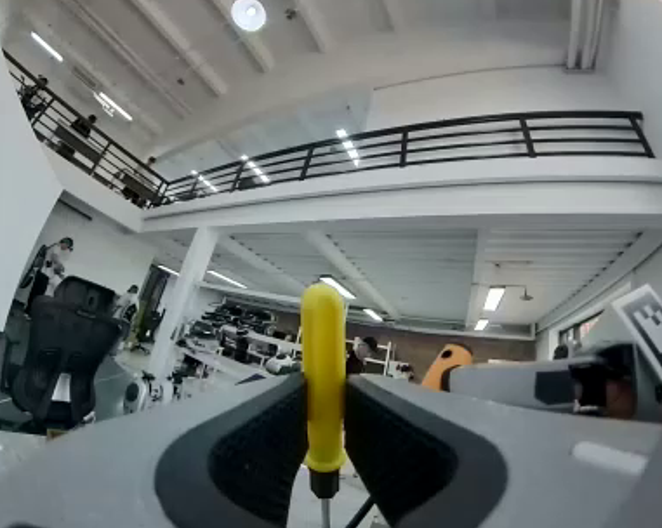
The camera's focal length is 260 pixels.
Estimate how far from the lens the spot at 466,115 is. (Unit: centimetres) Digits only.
282
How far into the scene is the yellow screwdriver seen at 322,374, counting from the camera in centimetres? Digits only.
11
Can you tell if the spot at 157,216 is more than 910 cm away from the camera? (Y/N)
N
